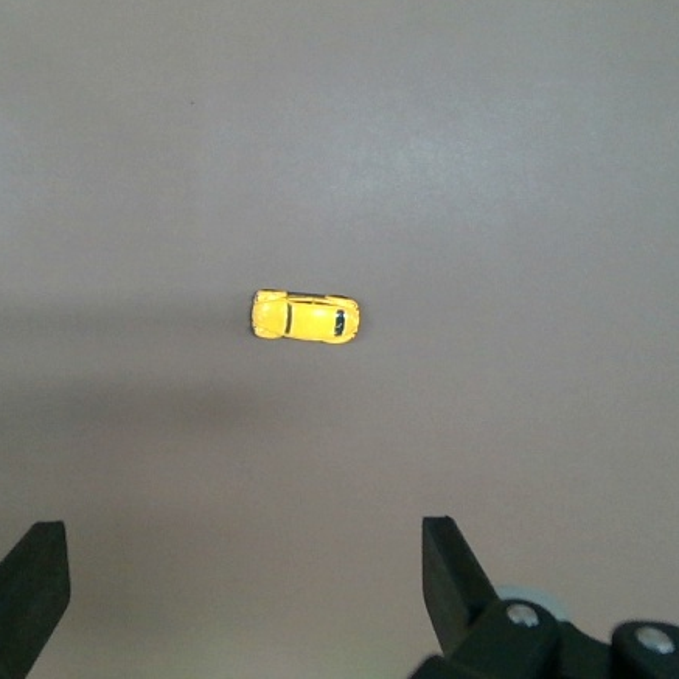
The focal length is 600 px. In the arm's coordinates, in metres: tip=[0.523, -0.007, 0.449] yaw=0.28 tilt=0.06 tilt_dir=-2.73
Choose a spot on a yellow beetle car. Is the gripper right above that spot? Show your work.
Yellow beetle car: at (311, 317)
Where the gripper would land: (297, 317)
Offset right in the image ≈ 0.013 m
Offset up in the image ≈ -0.001 m
Image right, in the arm's axes = (cos(yaw), sin(yaw)) = (cos(0.28), sin(0.28)) = (0.961, 0.276)
Image up, in the arm's axes = (-sin(yaw), cos(yaw)) = (-0.276, 0.961)
Move = offset right * image right + offset up * image up = 0.013 * (0.961, 0.276) + (-0.001) * (-0.276, 0.961) = (0.013, 0.003) m
New position = tip + move = (0.523, -0.007) + (0.013, 0.003) = (0.536, -0.004) m
Length of the move = sqrt(0.013^2 + 0.003^2) = 0.013 m
Lined up (within 0.02 m)? 0.013 < 0.02, so yes
